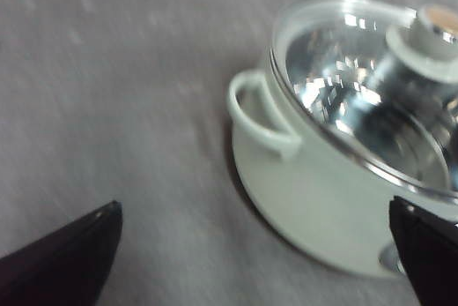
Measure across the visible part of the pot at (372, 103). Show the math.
Actual size ≈ 25.5 cm
Edges: (379, 2), (379, 276)
Apparent size = 276 − 2 = 274 px
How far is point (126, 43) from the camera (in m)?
0.481
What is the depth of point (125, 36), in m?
0.489
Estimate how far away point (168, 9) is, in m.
0.555
